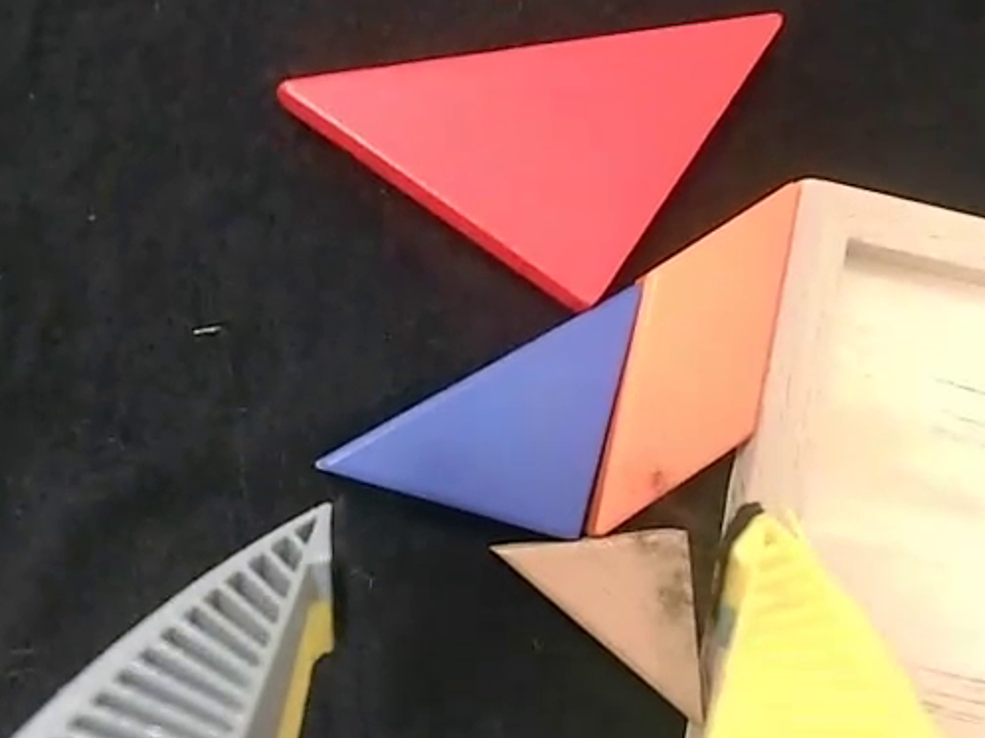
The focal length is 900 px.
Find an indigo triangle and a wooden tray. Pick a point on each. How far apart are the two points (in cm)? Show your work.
Indigo triangle: pixel (503, 438), depth: about 15.6 cm
Wooden tray: pixel (819, 349), depth: about 16.3 cm
Offset in the image plane: about 6.0 cm
Depth offset = 16.3 - 15.6 = 0.7 cm
Distance = sqrt(offset in the image plane^2 + depth offset^2) = sqrt(6.0^2 + 0.7^2) = 6.0 cm
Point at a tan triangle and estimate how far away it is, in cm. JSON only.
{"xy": [622, 594], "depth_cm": 15.6}
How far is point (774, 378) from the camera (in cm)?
16.2
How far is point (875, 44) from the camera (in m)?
0.176
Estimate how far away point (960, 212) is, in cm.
17.4
